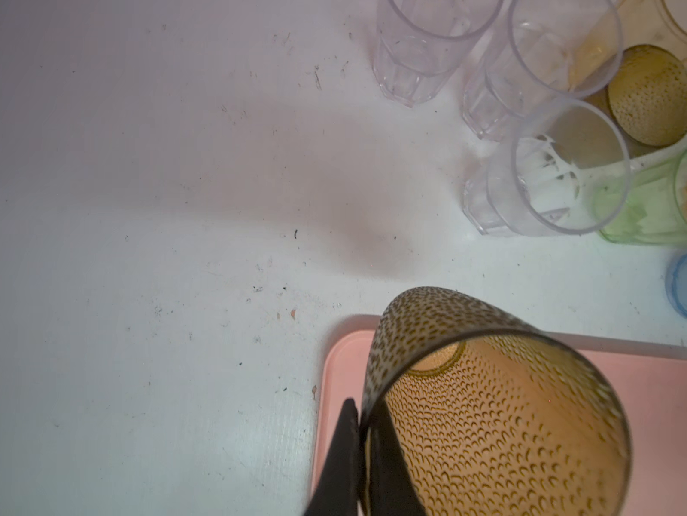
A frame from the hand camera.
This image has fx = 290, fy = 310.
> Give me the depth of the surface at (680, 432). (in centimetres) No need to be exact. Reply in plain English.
It's roughly 26 cm from the lens.
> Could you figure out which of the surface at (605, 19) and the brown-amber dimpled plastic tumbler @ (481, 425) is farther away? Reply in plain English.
The farther one is the surface at (605, 19).
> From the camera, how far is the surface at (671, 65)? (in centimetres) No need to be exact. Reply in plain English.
20 cm from the camera.
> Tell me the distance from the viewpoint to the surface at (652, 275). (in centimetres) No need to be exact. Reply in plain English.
The depth is 27 cm.
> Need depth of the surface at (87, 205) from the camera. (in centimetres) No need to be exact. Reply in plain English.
Roughly 25 cm from the viewpoint.
